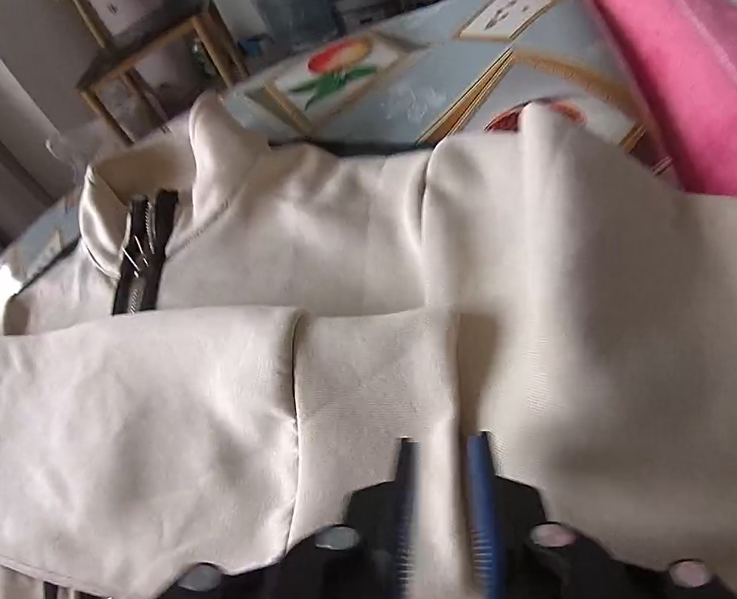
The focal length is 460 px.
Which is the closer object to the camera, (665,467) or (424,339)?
(665,467)

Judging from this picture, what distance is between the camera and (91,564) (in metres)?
0.182

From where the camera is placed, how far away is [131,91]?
53.23 inches

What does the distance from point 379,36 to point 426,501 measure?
0.363 meters

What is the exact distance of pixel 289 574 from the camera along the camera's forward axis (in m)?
0.065

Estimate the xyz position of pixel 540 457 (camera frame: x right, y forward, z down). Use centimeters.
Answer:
(5.2, 12.6, 4.8)

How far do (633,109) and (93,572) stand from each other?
369mm

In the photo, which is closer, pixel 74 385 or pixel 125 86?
pixel 74 385

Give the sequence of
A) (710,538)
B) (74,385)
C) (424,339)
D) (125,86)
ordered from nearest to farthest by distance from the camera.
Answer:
(710,538)
(424,339)
(74,385)
(125,86)

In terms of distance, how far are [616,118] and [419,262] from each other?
121 millimetres

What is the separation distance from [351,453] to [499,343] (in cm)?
6.6

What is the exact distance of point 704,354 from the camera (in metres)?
0.128

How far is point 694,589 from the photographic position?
0.164 ft

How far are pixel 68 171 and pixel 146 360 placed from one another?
164.0 cm

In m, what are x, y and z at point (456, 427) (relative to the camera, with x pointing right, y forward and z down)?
(0.029, 0.145, 0.042)

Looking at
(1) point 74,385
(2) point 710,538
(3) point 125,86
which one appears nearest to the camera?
(2) point 710,538

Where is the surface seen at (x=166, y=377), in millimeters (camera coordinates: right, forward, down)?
(-107, 219, 37)

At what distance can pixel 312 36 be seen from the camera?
59.96 inches

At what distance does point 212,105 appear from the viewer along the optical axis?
0.852 ft

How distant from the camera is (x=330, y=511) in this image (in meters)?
0.142

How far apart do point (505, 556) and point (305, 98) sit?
13.19 inches

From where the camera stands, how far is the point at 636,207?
152mm
